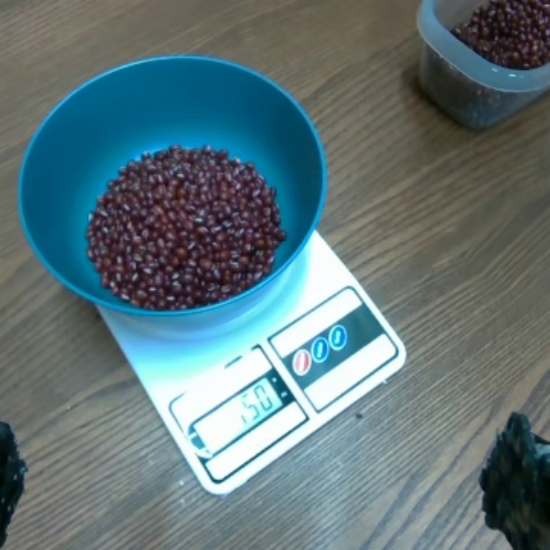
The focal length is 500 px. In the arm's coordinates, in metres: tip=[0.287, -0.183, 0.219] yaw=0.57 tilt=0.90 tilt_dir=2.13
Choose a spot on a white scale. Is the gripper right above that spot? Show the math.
White scale: pixel (252, 375)
Spot straight below the gripper: (255, 493)
Gap right in the picture ~ -0.003 m
Gap up in the picture ~ 0.068 m
Picture right, in the arm's axes = (cos(yaw), sin(yaw)) = (cos(0.57), sin(0.57)) = (0.842, 0.540)
Picture up, in the arm's axes = (-sin(yaw), cos(yaw)) = (-0.540, 0.842)
Move = gap right * picture right + gap up * picture up = -0.003 * (0.842, 0.540) + 0.068 * (-0.540, 0.842) = (-0.039, 0.056) m
Target = tip + move = (0.287, -0.183) + (-0.039, 0.056) = (0.248, -0.127) m
Length of the move = sqrt((-0.039)**2 + 0.056**2) = 0.068 m
Lined up (within 0.02 m)? 0.068 >= 0.02, so no
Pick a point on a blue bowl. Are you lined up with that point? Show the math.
Blue bowl: pixel (188, 100)
Spot straight below the gripper: (255, 493)
Gap right in the picture ~ -0.046 m
Gap up in the picture ~ 0.232 m
Picture right, in the arm's axes = (cos(yaw), sin(yaw)) = (cos(0.57), sin(0.57)) = (0.842, 0.540)
Picture up, in the arm's axes = (-sin(yaw), cos(yaw)) = (-0.540, 0.842)
Move = gap right * picture right + gap up * picture up = -0.046 * (0.842, 0.540) + 0.232 * (-0.540, 0.842) = (-0.164, 0.171) m
Target = tip + move = (0.287, -0.183) + (-0.164, 0.171) = (0.123, -0.012) m
Length of the move = sqrt((-0.164)**2 + 0.171**2) = 0.237 m
Lined up (within 0.02 m)? 0.237 >= 0.02, so no
